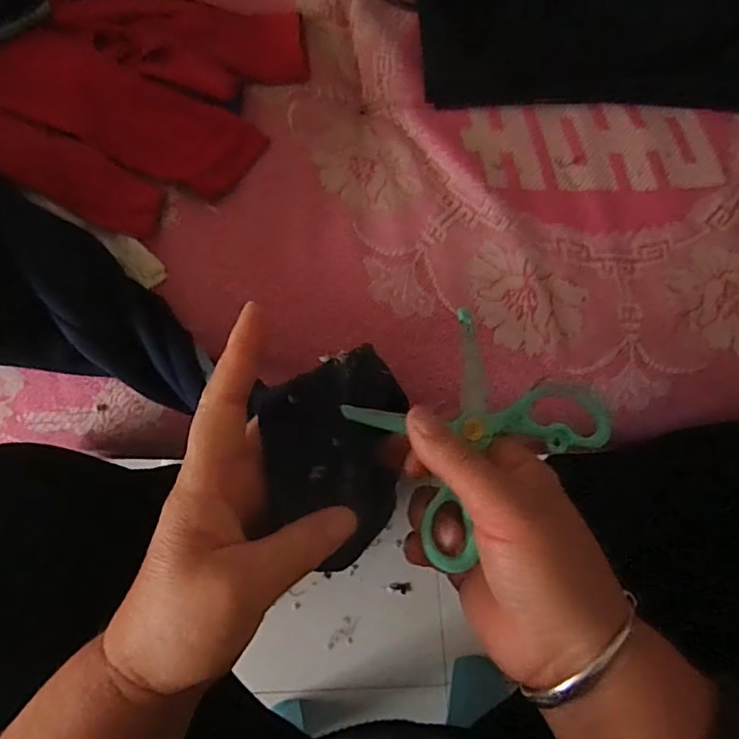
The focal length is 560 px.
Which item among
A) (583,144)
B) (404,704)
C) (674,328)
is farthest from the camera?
(404,704)

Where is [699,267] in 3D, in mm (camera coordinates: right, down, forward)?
(267, -83, 456)

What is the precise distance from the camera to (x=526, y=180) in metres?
0.487

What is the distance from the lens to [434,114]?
513mm

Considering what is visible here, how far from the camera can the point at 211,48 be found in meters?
0.503

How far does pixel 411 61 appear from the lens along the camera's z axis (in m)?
0.527

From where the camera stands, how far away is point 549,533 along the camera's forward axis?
0.224 m

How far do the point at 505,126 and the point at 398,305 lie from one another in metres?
0.199

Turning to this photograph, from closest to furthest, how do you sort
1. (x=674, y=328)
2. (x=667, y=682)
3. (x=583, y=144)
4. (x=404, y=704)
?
(x=667, y=682) < (x=674, y=328) < (x=583, y=144) < (x=404, y=704)

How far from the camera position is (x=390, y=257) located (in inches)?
18.58

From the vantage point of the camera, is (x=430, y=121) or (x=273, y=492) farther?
(x=430, y=121)

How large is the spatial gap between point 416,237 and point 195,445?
302mm

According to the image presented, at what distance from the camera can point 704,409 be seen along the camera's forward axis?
1.521 ft

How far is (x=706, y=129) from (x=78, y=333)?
1.808 feet

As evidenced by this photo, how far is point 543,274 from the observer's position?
0.461 m

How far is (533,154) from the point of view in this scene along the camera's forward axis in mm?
496

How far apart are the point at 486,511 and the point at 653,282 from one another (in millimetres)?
317

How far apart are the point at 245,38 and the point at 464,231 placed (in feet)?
0.885

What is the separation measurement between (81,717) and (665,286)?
18.47 inches

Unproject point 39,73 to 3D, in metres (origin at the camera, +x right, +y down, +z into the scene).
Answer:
(-0.266, -0.238, 0.454)

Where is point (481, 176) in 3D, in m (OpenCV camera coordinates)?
(0.097, -0.167, 0.487)

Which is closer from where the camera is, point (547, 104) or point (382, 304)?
point (382, 304)
